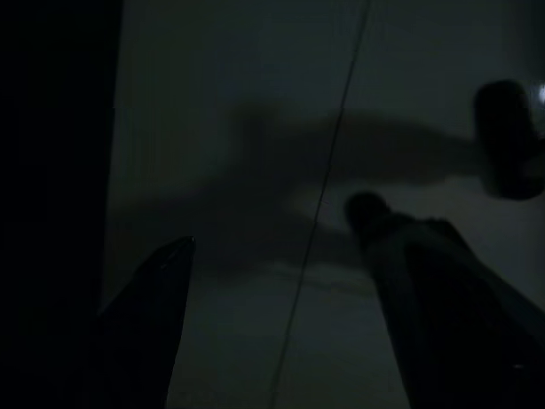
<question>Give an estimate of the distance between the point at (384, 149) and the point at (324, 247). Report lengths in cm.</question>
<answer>18.7 centimetres</answer>
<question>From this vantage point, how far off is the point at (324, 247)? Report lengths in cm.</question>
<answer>61.2 centimetres</answer>
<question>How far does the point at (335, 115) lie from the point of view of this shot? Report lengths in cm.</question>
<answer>56.2 centimetres</answer>
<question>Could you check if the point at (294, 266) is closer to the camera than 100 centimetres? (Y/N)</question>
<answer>Y</answer>
